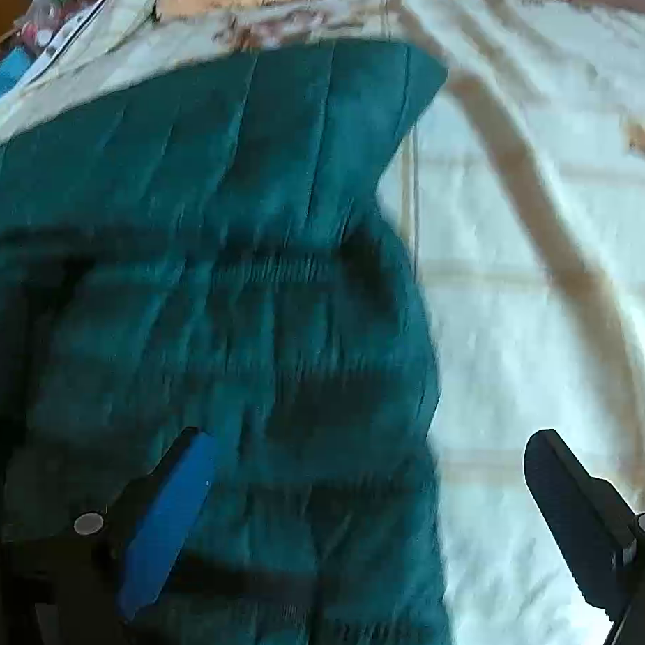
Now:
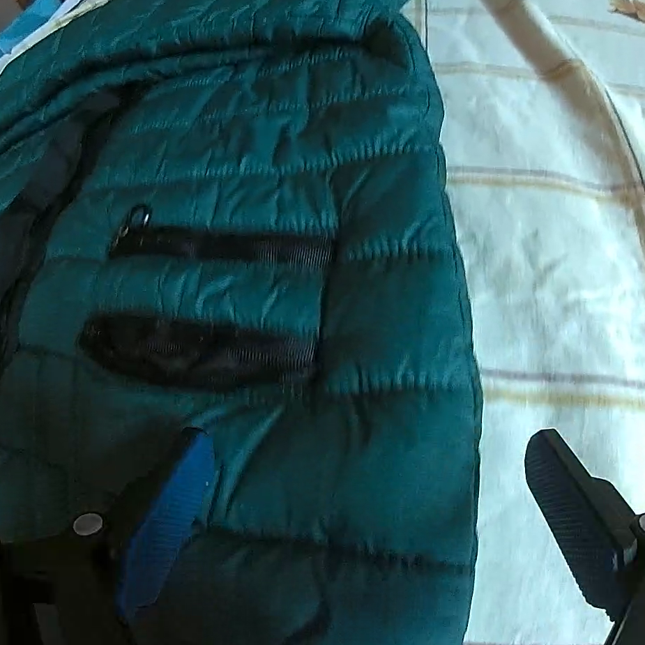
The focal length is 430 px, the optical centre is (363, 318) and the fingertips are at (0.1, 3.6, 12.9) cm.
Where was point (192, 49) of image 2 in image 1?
[135, 237]
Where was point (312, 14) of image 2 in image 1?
[275, 218]
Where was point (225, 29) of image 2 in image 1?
[169, 225]
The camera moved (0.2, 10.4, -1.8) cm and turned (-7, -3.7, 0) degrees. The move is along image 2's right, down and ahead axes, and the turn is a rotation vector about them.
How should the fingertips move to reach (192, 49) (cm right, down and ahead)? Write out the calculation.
Same point in image 1: (135, 237)
Lens distortion: too large to triangulate
Depth by eye ~ 22.0 cm
Right of the camera ~ -10.9 cm
Down from the camera ~ -17.2 cm
Offset = (right, down, depth) - fingertips = (-10.9, -17.2, 22.0) - (0.1, 3.6, 12.9) = (-11.0, -20.8, 9.1) cm
Is that point where the fingertips would close? no
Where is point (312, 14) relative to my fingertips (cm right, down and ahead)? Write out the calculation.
Same point in image 1: (275, 218)
Lens distortion: too large to triangulate
Depth by eye ~ 20.0 cm
Right of the camera ~ -2.9 cm
Down from the camera ~ -17.3 cm
Offset = (right, down, depth) - fingertips = (-2.9, -17.3, 20.0) - (0.1, 3.6, 12.9) = (-3.0, -20.9, 7.1) cm
Is that point where the fingertips would close? no
